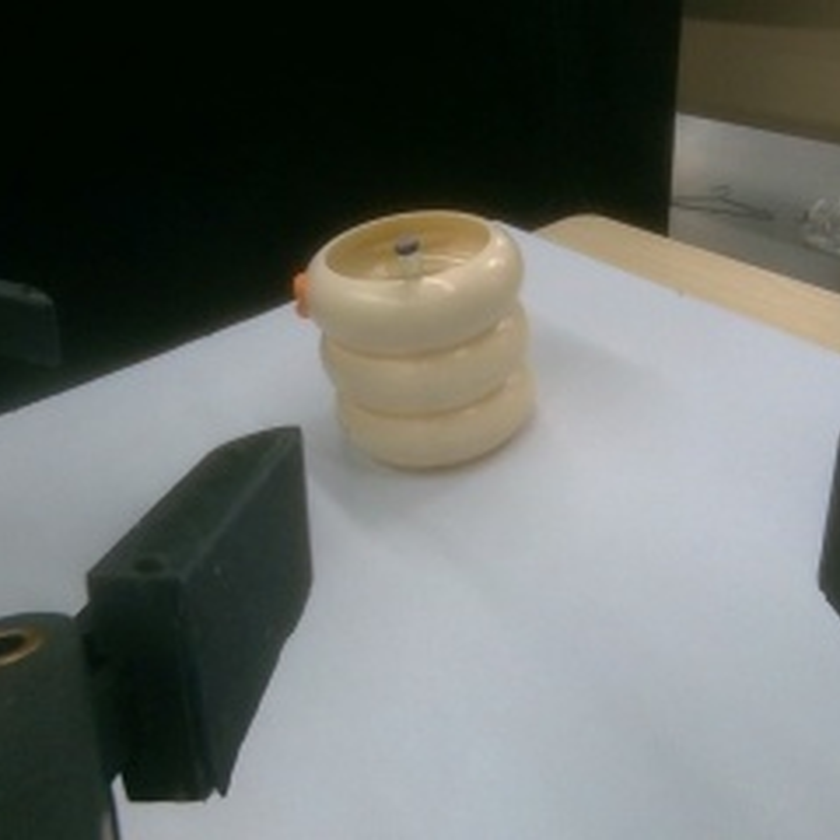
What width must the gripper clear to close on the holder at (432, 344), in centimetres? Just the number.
9.4
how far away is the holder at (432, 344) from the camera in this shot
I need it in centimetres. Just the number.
33.0
